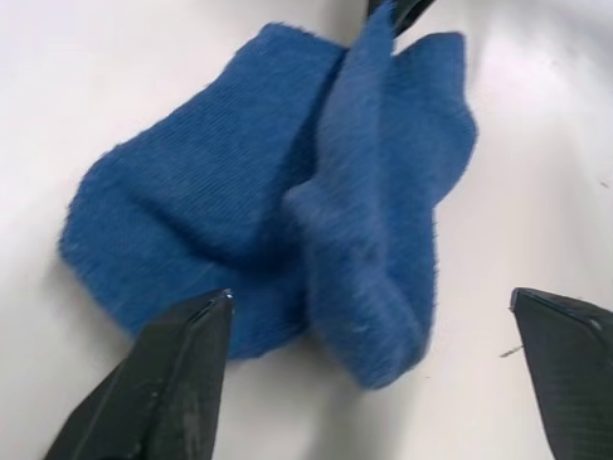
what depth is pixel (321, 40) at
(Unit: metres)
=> 0.198
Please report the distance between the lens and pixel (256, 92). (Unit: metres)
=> 0.166
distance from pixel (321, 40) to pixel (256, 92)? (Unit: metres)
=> 0.048
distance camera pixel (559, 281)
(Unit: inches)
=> 7.6
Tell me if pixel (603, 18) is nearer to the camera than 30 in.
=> Yes.
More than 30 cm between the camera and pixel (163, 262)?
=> No.
